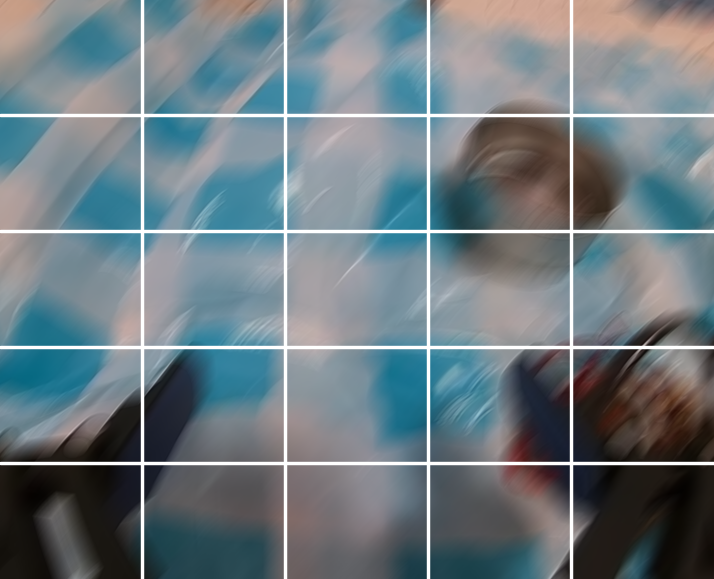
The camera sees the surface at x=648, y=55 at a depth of 14.2 in.
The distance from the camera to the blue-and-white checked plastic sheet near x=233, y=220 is 7.6 in.
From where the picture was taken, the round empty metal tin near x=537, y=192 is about 9.1 in away.
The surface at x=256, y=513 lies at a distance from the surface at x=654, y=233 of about 11.4 in.
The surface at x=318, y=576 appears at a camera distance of 4.5 in.
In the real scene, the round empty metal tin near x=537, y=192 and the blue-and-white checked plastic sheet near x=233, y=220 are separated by 7.7 in, point to point.
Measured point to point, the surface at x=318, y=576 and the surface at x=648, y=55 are 27.2 in apart.
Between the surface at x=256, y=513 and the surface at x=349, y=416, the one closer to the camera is the surface at x=256, y=513.
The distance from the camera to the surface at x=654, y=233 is 8.1 in.
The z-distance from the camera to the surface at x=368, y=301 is 7.7 in.
